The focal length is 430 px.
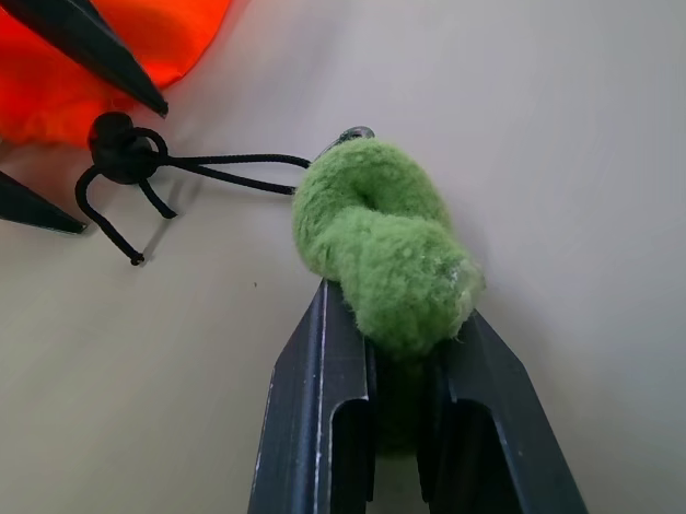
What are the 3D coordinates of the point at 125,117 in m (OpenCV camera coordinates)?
(-0.068, -0.043, 0.133)

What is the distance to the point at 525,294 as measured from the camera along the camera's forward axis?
9.7cm

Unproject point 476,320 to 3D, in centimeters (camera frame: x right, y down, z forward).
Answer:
(2.2, 1.0, 7.1)

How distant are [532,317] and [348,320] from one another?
48mm

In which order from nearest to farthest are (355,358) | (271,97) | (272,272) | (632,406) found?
(355,358)
(632,406)
(272,272)
(271,97)

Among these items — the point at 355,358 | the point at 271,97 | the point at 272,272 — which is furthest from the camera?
the point at 271,97

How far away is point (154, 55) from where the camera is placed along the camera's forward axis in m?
0.162

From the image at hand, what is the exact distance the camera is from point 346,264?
72 millimetres

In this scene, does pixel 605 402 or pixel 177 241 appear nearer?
pixel 605 402

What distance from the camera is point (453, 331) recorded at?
0.065m

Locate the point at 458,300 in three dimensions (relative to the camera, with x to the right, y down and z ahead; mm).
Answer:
(17, 6, 64)

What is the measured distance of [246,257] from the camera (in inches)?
4.49

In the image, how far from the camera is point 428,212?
0.287 feet

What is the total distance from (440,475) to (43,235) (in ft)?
0.430

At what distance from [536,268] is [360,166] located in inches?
1.90

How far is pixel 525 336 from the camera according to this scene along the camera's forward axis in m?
0.092

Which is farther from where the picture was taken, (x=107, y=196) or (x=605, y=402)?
(x=107, y=196)

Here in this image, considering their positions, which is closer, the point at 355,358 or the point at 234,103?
the point at 355,358

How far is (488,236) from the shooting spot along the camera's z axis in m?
0.107

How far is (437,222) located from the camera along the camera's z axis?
0.084 m

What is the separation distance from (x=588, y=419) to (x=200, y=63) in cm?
17.1

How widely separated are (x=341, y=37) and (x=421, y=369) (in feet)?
0.467

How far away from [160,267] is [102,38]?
71 millimetres
